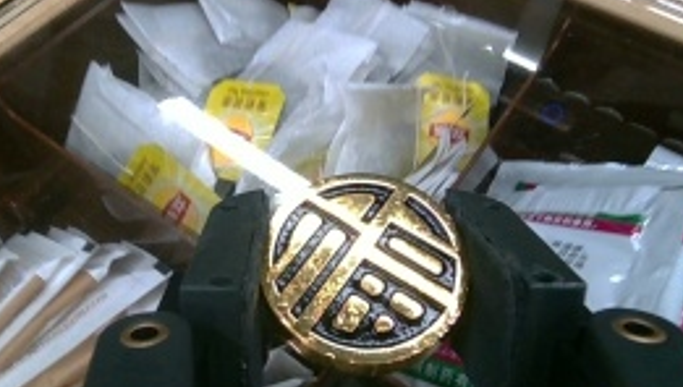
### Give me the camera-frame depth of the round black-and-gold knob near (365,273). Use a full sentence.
The camera sees the round black-and-gold knob near (365,273) at a depth of 8.9 cm.

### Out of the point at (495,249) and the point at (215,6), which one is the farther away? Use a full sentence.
Checking the point at (495,249) against the point at (215,6), the farther from the camera turns out to be the point at (215,6).

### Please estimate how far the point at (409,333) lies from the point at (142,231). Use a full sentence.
distance from the point at (409,333) to the point at (142,231) is roughly 9.4 cm

